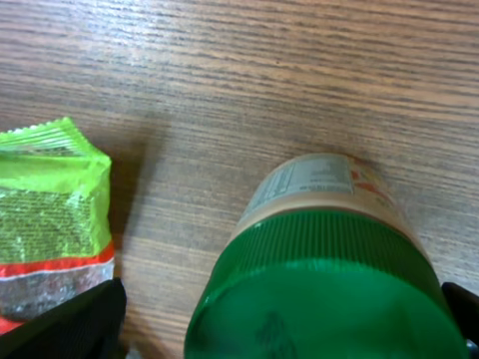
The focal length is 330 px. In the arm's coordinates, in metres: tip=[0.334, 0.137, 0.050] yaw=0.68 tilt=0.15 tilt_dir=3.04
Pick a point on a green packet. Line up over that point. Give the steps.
Green packet: pixel (36, 169)
Going straight down, the gripper lands at: (294, 211)
Error right in the image ≈ -0.103 m
Error up in the image ≈ 0.025 m
Image right, in the arm's axes = (cos(yaw), sin(yaw)) = (cos(0.68), sin(0.68)) = (0.778, 0.629)
Image up, in the arm's axes = (-sin(yaw), cos(yaw)) = (-0.629, 0.778)
Move = error right × image right + error up × image up = -0.103 × (0.778, 0.629) + 0.025 × (-0.629, 0.778) = (-0.096, -0.045) m
New position = tip + move = (0.334, 0.137) + (-0.096, -0.045) = (0.238, 0.092) m
Length of the move = √((-0.096)² + (-0.045)²) = 0.106 m
Lined up already (within 0.02 m)? 0.106 ≥ 0.02, so no
